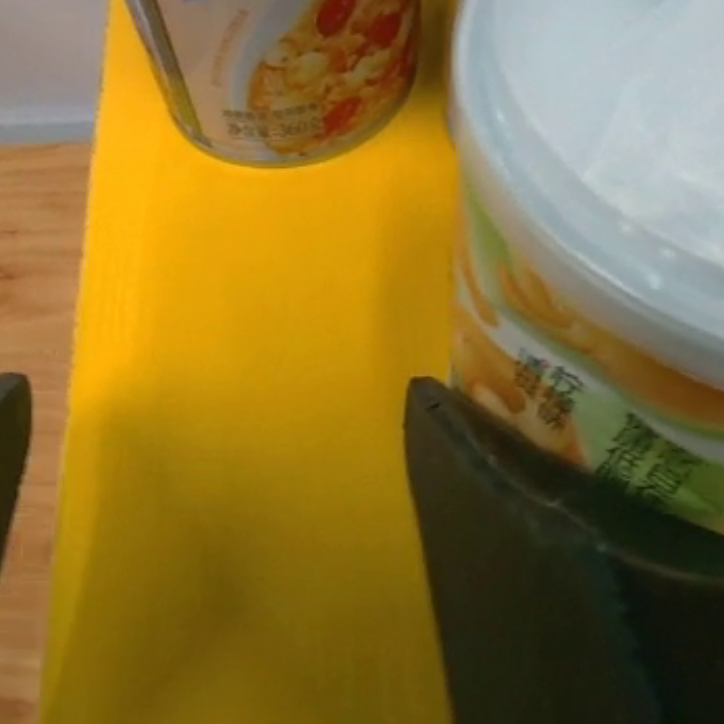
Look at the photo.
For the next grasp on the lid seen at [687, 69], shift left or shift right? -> right
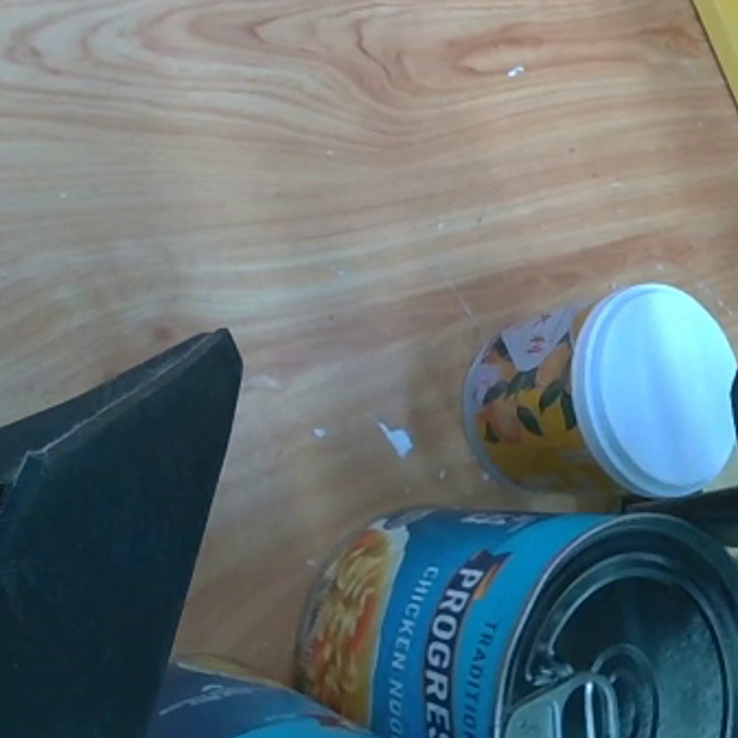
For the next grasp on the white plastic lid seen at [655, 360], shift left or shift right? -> right
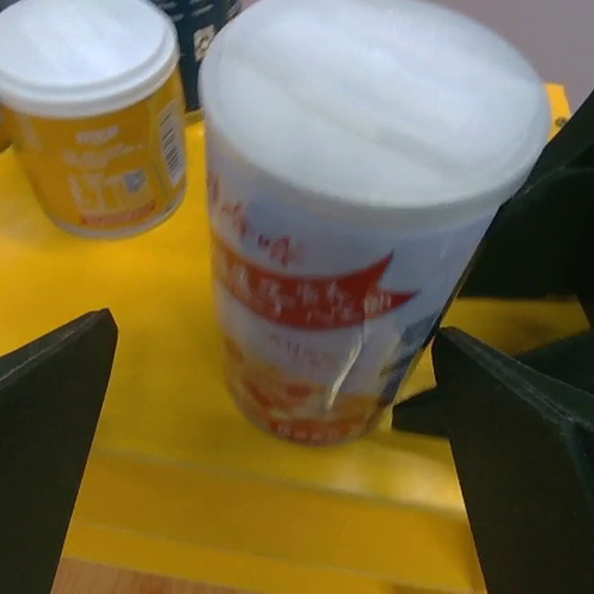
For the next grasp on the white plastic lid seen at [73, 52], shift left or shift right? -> left
